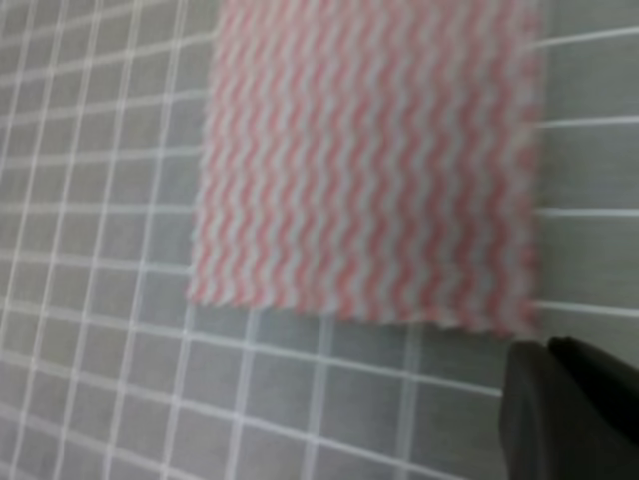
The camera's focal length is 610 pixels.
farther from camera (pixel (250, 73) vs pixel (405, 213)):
pixel (250, 73)
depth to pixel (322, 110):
332mm
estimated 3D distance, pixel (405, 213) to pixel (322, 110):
80mm
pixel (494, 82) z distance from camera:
281mm
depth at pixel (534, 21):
277mm
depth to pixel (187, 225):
377mm
